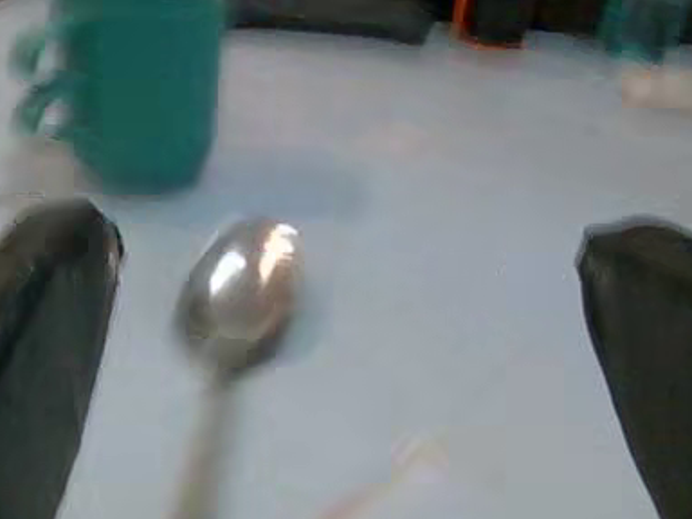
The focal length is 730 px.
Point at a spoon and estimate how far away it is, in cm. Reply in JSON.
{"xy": [236, 296], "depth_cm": 24.0}
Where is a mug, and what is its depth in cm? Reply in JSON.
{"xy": [134, 80], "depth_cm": 30.7}
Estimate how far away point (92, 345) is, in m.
0.09
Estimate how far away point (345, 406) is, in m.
0.22
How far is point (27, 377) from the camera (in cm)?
7.0
